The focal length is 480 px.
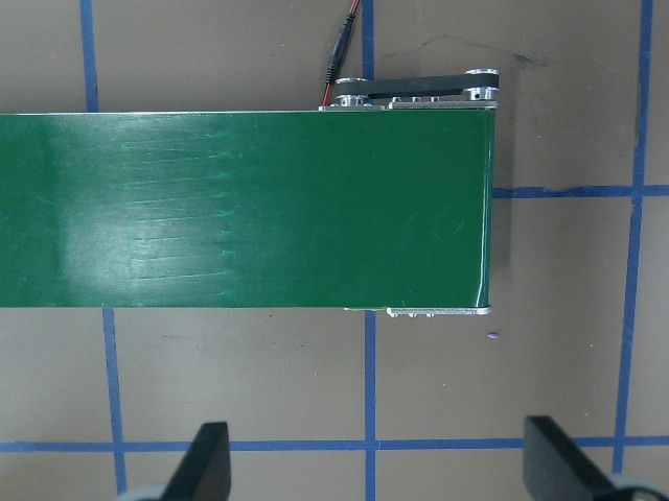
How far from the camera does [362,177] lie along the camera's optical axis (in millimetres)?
366

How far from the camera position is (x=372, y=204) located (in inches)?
14.52

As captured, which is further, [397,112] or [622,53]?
[622,53]

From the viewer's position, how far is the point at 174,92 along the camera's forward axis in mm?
420

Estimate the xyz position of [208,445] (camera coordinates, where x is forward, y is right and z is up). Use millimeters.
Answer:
(129, -35, -52)

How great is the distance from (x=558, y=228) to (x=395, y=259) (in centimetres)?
16.8

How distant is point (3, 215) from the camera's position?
1.229 feet

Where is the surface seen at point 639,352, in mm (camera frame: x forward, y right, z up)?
(451, 281, -96)

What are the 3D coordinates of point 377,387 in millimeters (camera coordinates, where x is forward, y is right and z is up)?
(458, 37, -131)

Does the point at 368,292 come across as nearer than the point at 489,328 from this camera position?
Yes

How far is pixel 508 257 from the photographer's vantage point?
43.9 cm

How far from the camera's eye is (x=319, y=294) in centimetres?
37.9

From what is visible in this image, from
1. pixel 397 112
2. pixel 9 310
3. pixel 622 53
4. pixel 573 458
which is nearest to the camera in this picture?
pixel 573 458

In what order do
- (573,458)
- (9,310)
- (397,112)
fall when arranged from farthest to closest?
(9,310), (397,112), (573,458)

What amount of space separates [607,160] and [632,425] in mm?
254

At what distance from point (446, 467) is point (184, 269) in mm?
313

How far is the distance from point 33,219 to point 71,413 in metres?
0.20

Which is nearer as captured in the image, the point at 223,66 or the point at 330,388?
the point at 223,66

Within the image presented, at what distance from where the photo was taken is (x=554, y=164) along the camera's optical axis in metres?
0.43

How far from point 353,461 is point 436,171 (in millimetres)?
292

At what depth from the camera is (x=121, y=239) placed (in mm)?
378

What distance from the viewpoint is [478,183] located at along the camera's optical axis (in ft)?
1.20

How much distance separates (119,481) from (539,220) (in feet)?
1.56
